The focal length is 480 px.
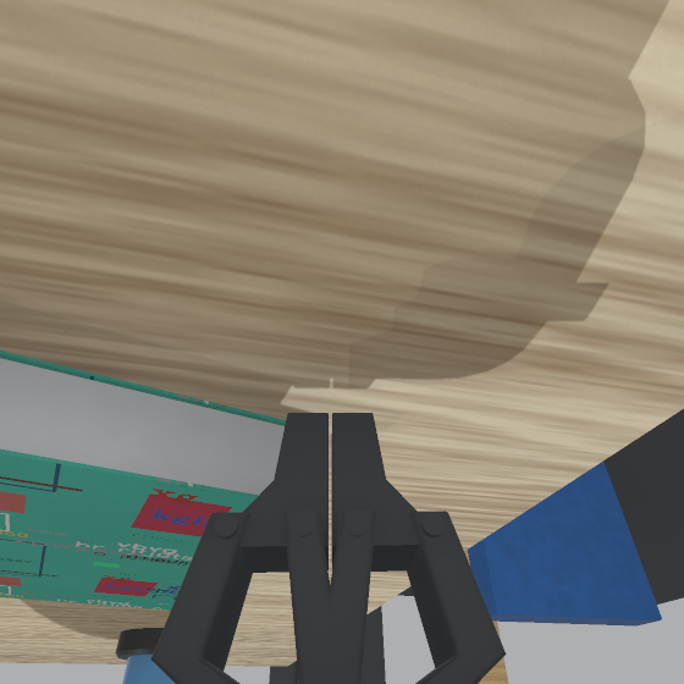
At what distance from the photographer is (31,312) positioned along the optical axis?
0.359 ft

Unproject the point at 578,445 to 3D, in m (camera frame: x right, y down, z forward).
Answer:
(0.080, 0.035, 0.164)

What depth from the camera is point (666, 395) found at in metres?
0.139

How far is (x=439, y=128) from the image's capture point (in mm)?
77

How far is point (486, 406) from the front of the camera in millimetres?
143

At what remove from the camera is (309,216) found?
90 millimetres

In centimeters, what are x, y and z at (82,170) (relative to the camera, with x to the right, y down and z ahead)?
(-4.4, -2.9, 8.2)

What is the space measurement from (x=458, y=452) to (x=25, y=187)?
0.469ft

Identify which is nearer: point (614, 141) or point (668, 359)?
point (614, 141)

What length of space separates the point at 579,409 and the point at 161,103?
135 mm

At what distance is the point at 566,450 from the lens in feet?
0.547

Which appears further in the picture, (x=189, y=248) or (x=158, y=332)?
(x=158, y=332)

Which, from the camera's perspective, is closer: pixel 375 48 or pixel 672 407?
pixel 375 48

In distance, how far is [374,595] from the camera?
13.74 inches

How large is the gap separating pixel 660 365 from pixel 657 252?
0.146 feet

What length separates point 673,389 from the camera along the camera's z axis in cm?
13.7
